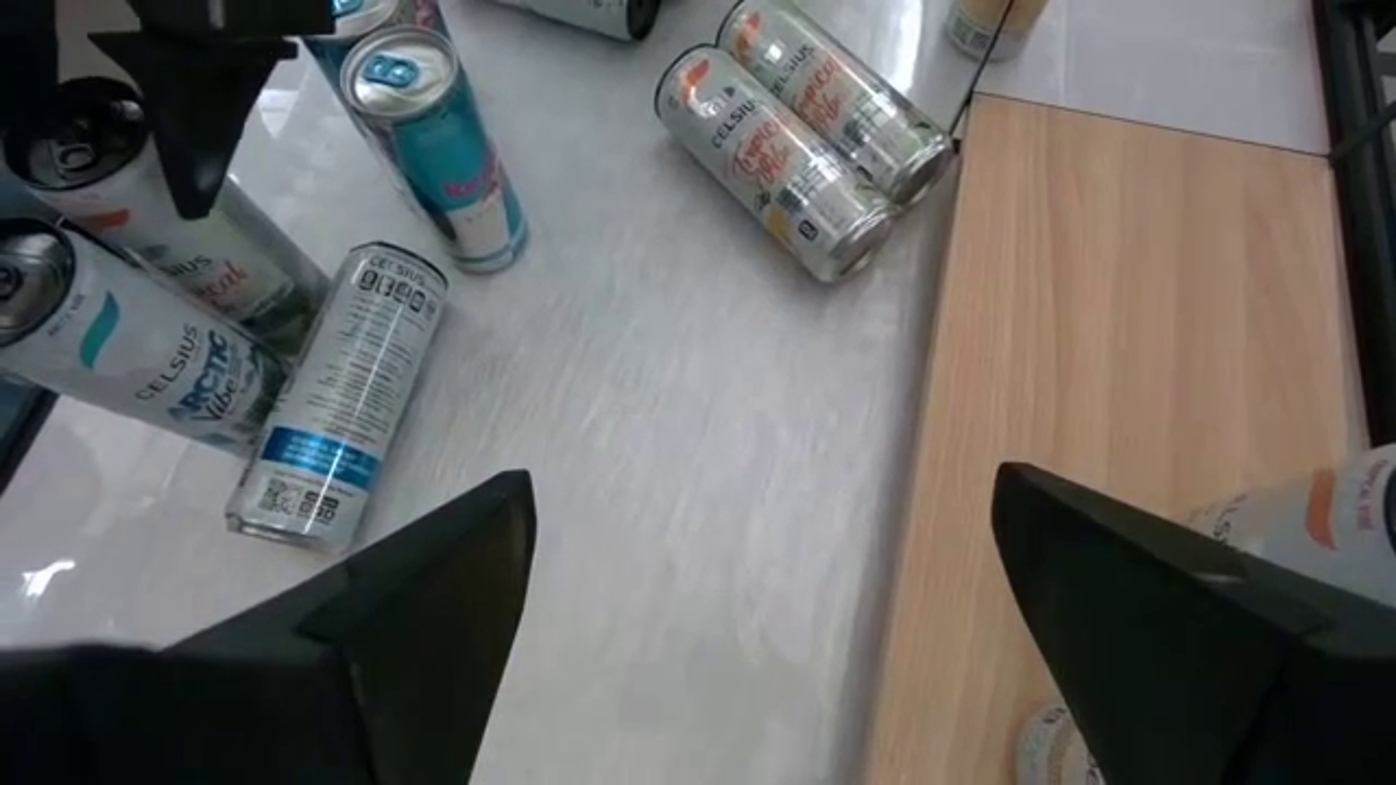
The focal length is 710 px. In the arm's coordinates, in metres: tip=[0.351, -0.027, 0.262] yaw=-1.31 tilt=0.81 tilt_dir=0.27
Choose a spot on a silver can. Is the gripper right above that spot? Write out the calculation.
Silver can: pixel (773, 40)
Going straight down, the gripper lands at: (723, 659)
Offset right in the picture ≈ 0.033 m
Offset up in the picture ≈ 0.337 m
Picture right, in the arm's axes = (cos(yaw), sin(yaw)) = (cos(-1.31), sin(-1.31)) = (0.258, -0.966)
Picture up, in the arm's axes = (-sin(yaw), cos(yaw)) = (0.966, 0.258)
Move = offset right × picture right + offset up × picture up = 0.033 × (0.258, -0.966) + 0.337 × (0.966, 0.258) = (0.334, 0.055) m
New position = tip + move = (0.351, -0.027) + (0.334, 0.055) = (0.685, 0.028) m
Length of the move = √(0.334² + 0.055²) = 0.338 m
Lined up (within 0.02 m)? 0.338 ≥ 0.02, so no
